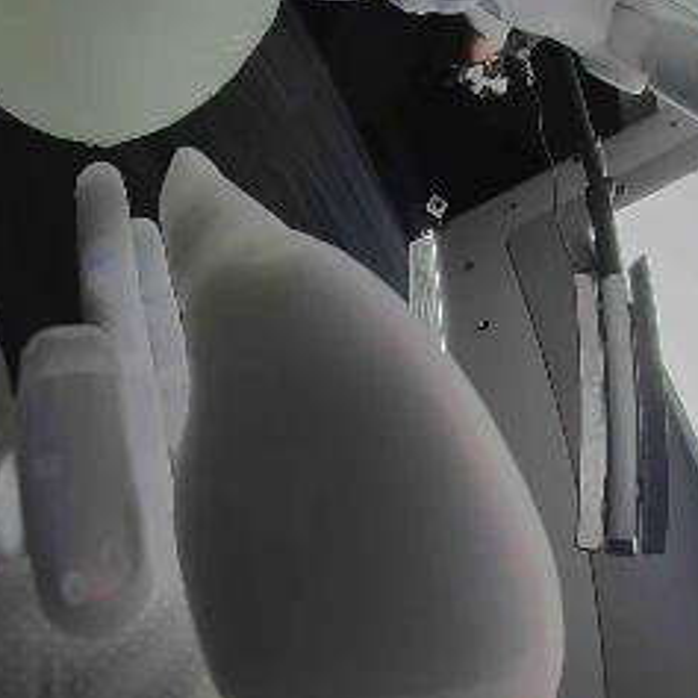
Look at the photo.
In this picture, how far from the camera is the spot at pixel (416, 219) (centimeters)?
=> 315.4 centimeters
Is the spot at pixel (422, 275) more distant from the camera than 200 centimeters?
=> yes
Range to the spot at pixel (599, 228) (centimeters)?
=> 63.8 centimeters
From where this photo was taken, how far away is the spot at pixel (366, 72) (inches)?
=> 101.2 inches
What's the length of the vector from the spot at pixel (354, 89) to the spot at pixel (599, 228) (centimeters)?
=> 244.6 centimeters
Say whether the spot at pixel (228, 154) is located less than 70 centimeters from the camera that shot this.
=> no
